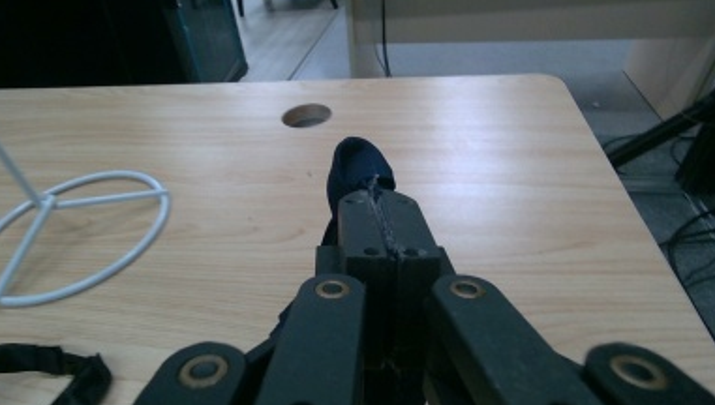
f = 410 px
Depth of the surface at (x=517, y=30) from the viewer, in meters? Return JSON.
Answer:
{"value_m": 1.370}
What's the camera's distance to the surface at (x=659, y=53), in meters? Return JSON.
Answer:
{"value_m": 1.569}
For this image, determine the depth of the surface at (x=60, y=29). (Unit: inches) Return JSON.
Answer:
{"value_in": 47.6}
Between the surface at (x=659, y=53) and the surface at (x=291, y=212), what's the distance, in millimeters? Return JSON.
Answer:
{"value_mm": 1832}
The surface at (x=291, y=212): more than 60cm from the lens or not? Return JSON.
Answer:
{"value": false}
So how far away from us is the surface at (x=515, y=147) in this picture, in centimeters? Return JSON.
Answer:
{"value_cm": 33.3}
